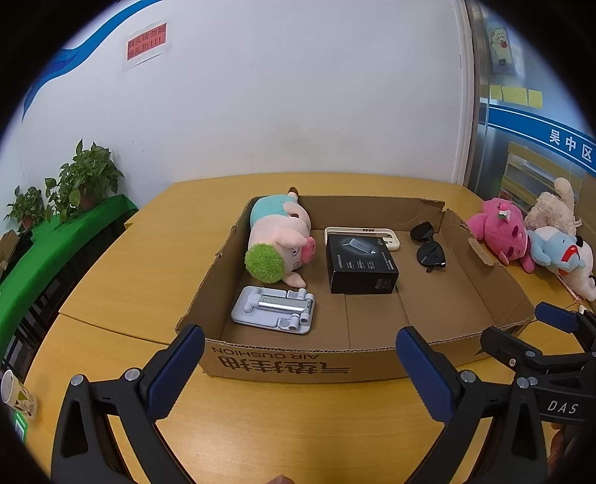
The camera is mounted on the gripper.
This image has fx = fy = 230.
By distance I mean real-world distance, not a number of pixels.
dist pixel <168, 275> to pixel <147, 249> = 5.9 in
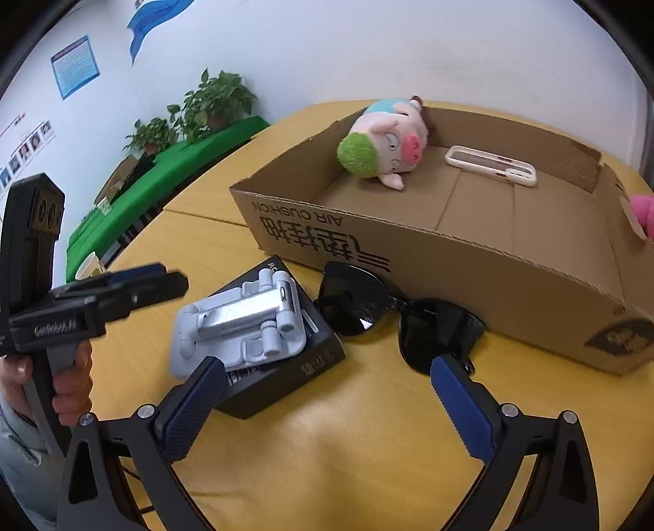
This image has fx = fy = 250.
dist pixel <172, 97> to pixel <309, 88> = 48.1 in
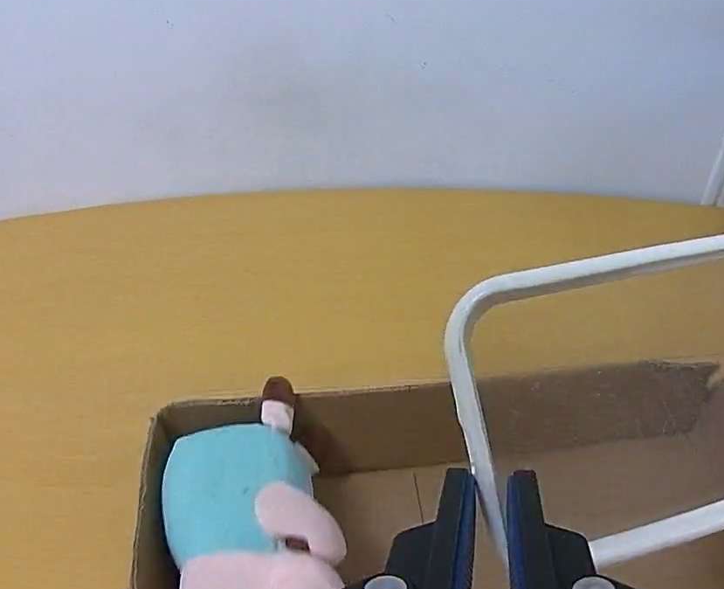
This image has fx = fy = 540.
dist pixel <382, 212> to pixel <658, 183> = 19.7 in
